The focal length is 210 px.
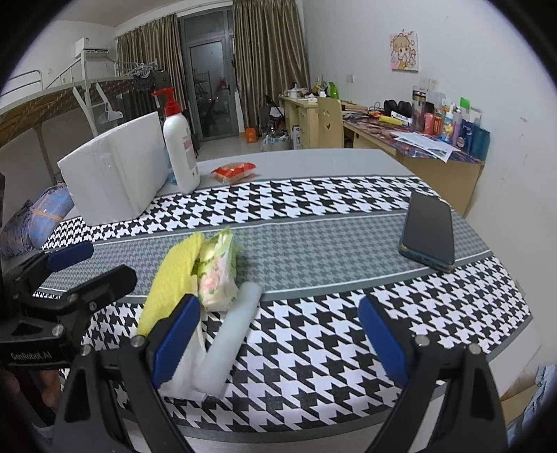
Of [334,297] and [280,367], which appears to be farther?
[334,297]

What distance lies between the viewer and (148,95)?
2.598 meters

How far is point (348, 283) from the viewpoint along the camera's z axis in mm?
198

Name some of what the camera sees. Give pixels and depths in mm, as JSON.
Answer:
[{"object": "sleeve", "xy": [170, 275], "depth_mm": 171}, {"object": "tissue pack", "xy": [217, 275], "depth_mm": 169}]

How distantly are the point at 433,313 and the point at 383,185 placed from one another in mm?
255

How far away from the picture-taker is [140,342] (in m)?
0.066

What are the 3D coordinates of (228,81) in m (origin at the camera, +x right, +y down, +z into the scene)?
(-0.870, -2.712, 2.916)

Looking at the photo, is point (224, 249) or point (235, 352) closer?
point (235, 352)

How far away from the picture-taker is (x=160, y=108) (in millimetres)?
2561

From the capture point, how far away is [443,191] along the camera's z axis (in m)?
0.641

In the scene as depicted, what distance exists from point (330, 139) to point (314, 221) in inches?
37.95

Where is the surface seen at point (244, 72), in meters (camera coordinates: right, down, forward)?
(-0.568, -2.726, 2.731)

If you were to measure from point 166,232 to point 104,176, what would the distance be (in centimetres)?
15.5

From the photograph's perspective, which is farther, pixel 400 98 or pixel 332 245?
pixel 400 98

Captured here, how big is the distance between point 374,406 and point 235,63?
13.283 ft

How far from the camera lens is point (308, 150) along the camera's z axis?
49.3 cm

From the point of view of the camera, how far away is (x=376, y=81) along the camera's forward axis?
48.65 inches

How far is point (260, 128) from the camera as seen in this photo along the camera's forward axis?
3.181m
